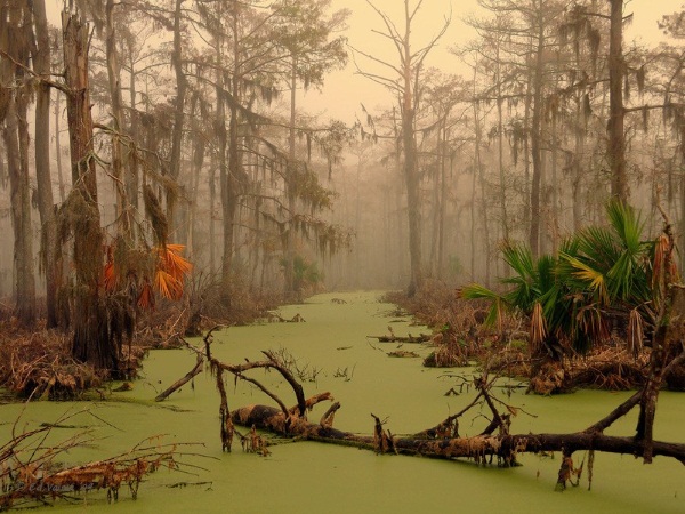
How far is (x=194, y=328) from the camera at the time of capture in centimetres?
1310

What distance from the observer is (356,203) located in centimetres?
5612

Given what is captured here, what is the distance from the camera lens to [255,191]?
23.6m

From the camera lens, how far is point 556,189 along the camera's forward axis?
22.6 meters

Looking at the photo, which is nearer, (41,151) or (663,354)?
(663,354)

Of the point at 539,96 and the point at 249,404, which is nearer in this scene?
the point at 249,404

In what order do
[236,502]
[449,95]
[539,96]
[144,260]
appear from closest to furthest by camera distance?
[236,502], [144,260], [539,96], [449,95]

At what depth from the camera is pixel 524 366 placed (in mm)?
7891

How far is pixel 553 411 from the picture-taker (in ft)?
19.3

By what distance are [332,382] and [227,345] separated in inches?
160

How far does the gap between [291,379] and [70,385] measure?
2.49 metres

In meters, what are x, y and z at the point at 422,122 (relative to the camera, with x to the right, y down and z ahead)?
(4.69, -7.81, 41.91)

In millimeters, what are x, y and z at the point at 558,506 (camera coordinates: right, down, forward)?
(1038, 1197, 3453)

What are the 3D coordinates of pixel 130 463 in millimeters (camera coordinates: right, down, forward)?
(-1237, 1204, 4203)

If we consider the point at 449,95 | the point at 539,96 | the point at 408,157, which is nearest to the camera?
the point at 539,96

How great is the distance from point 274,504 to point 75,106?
516 centimetres

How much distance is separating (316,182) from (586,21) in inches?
329

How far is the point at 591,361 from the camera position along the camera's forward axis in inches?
281

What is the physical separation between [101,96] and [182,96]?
6.45m

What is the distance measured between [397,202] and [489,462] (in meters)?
40.9

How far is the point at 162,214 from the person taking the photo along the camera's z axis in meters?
7.12

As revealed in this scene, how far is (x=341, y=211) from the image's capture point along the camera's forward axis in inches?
2496

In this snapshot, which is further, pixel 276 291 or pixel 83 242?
pixel 276 291
